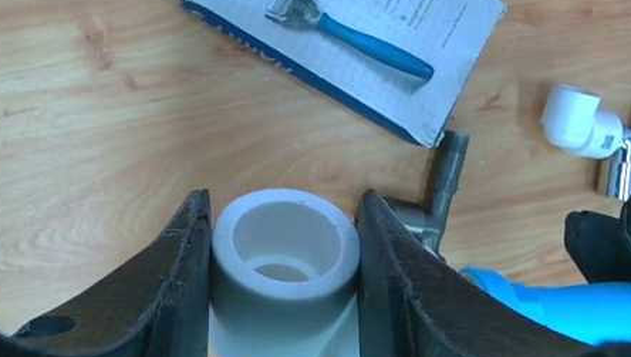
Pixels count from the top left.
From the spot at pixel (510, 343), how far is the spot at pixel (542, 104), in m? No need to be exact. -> 0.44 m.
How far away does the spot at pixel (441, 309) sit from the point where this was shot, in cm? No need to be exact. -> 8 cm.
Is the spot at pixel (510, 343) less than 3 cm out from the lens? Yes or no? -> No.
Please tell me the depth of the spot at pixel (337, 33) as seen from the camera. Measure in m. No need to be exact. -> 0.39 m.
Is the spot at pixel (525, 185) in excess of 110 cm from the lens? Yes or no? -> No.
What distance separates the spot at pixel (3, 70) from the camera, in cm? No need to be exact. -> 36 cm.
